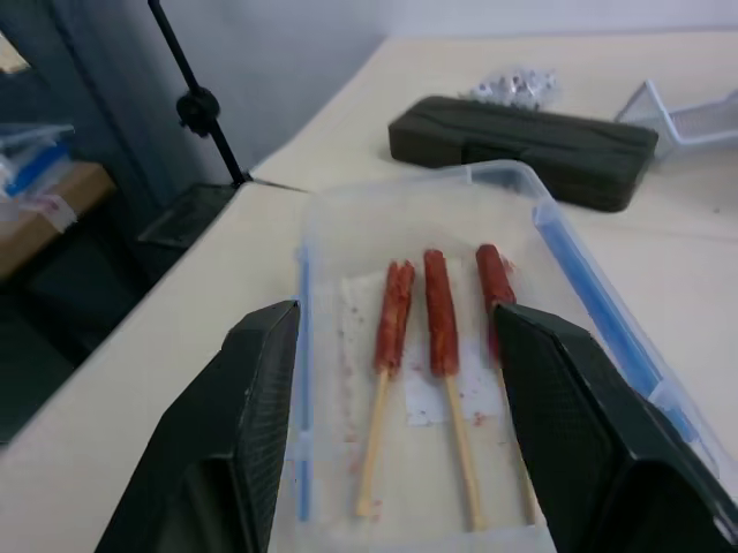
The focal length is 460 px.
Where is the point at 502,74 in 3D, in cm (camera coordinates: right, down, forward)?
(15.3, -23.0, 50.8)

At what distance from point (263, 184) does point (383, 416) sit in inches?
10.40

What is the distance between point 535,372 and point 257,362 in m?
0.05

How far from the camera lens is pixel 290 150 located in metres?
0.47

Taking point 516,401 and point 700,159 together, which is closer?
point 516,401

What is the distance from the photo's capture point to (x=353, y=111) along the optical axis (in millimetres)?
513

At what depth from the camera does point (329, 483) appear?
209 millimetres

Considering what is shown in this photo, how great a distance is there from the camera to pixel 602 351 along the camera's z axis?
0.07m

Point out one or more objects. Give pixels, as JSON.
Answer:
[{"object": "clear plastic box", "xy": [578, 249]}]

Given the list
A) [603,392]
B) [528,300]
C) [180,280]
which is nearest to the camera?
[603,392]

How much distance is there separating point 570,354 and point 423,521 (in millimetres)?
152

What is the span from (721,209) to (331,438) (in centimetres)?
30.1

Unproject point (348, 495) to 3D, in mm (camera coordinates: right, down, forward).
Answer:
(-8, 99, 204)

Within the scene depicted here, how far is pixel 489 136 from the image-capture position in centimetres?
37.8

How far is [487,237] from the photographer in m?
0.31

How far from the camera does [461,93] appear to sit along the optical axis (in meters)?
0.50

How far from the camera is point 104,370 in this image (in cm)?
28.0

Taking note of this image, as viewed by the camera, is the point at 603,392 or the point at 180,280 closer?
the point at 603,392
